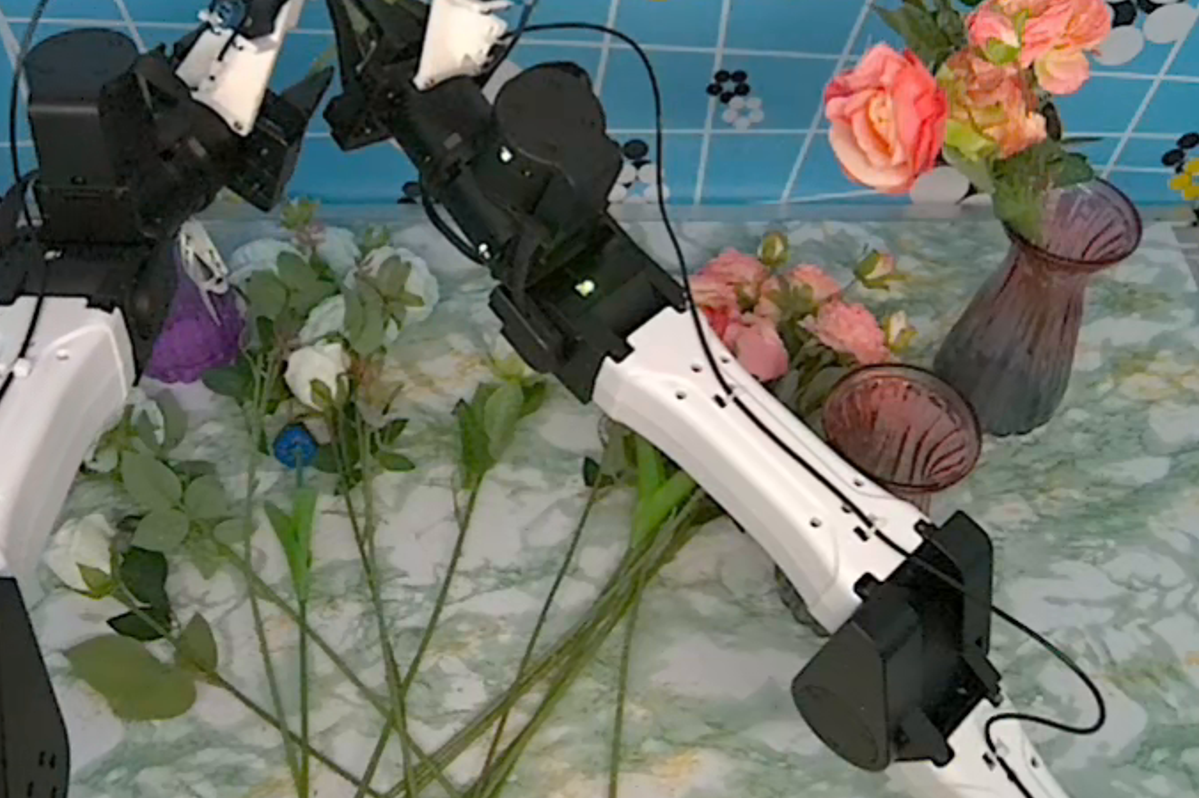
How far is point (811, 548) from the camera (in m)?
0.64
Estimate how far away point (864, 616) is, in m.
0.61
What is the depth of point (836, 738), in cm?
68.7
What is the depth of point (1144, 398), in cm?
109.8
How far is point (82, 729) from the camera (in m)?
0.92
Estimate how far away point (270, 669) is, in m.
0.94
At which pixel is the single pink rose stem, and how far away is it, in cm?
(887, 116), 68.3 cm
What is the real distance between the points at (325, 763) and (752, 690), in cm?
30.6
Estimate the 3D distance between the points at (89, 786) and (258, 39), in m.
0.53
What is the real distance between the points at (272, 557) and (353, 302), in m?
0.22
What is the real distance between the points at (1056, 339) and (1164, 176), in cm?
34.2
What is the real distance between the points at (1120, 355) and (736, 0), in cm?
45.0
